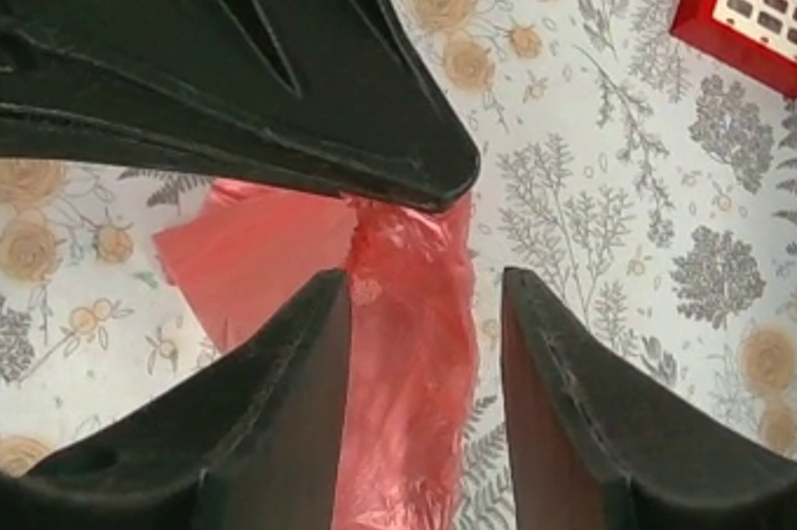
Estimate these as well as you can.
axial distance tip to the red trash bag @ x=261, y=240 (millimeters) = 184
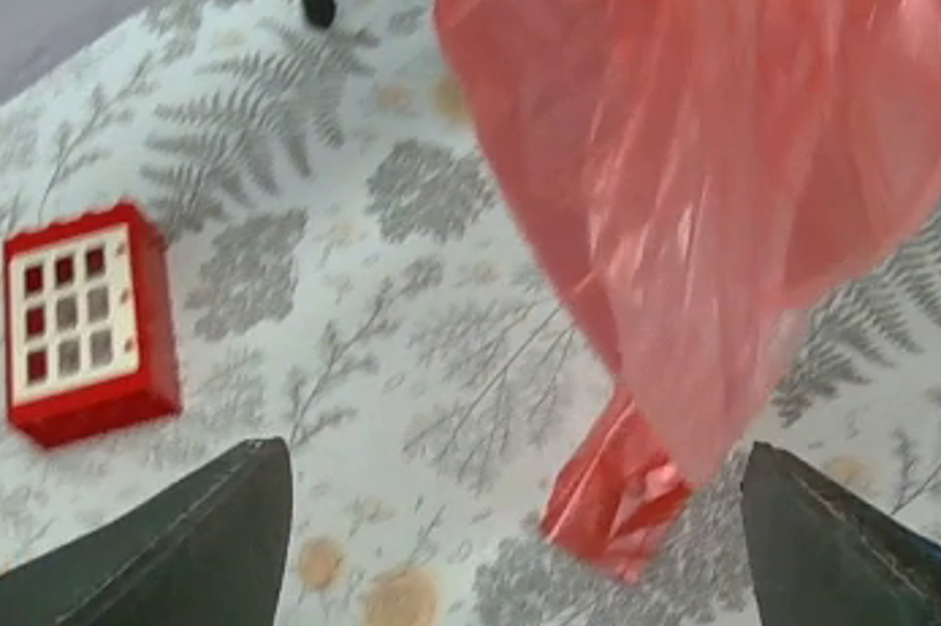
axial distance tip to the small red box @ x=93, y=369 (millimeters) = 191
